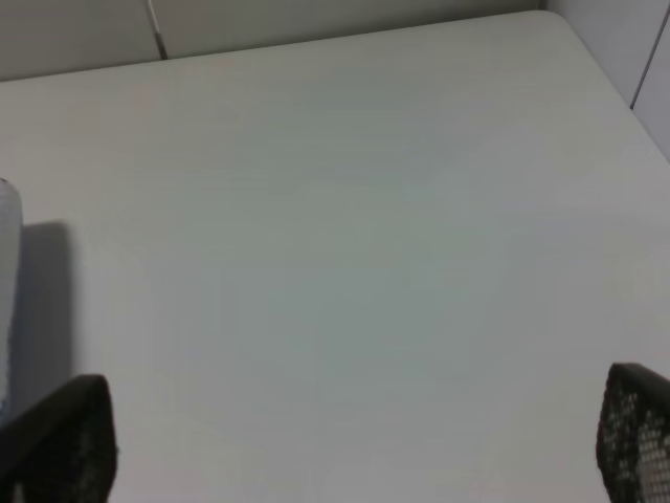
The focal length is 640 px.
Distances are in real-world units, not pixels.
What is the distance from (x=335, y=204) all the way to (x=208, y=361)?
0.17 m

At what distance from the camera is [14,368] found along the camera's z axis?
0.43 metres

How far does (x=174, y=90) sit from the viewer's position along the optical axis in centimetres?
62.7

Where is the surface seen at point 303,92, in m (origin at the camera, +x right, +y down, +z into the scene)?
(-0.035, -0.154, 0.617)

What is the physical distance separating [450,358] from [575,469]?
0.10 metres

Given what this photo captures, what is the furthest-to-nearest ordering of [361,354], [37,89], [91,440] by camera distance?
[37,89] > [361,354] > [91,440]

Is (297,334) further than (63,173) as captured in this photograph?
No

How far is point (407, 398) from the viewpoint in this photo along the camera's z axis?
0.41 m

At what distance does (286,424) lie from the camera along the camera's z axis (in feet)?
1.31

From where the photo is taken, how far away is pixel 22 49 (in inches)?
24.76

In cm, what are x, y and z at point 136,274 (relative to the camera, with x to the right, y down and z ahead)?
(-15.2, 1.6, 48.2)

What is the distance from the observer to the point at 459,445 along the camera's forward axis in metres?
0.39

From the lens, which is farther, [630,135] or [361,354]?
[630,135]

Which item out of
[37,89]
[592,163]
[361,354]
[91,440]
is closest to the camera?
[91,440]

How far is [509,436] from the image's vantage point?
0.39 meters

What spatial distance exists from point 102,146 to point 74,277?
150mm

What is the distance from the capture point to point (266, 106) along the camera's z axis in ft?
1.99

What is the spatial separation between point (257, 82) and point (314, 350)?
12.37 inches

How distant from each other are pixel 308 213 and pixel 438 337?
15.2 centimetres

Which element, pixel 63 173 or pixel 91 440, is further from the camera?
pixel 63 173

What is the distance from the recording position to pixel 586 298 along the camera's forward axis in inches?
17.71

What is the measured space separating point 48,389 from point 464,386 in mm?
271

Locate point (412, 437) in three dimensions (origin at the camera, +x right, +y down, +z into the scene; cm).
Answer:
(4.5, 11.3, 39.0)
